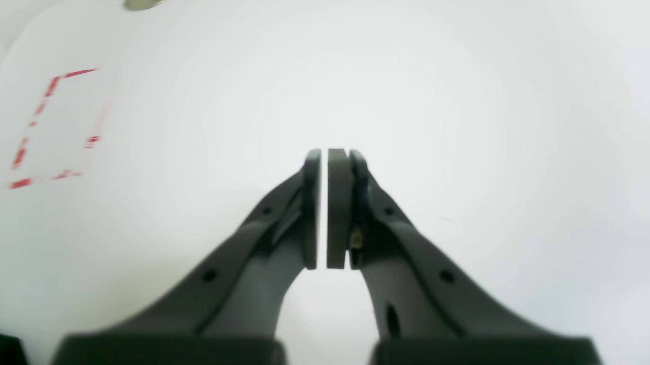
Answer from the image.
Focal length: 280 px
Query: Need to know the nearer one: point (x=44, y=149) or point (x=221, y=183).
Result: point (x=221, y=183)
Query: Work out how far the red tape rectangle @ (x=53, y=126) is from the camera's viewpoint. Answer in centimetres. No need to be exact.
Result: approx. 27 cm
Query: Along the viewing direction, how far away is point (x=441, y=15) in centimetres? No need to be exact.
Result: approx. 29 cm
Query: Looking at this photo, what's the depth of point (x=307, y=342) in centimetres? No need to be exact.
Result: approx. 15 cm
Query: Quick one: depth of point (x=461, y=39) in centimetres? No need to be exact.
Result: approx. 26 cm
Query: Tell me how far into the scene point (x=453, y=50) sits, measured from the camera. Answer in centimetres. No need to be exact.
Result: approx. 26 cm
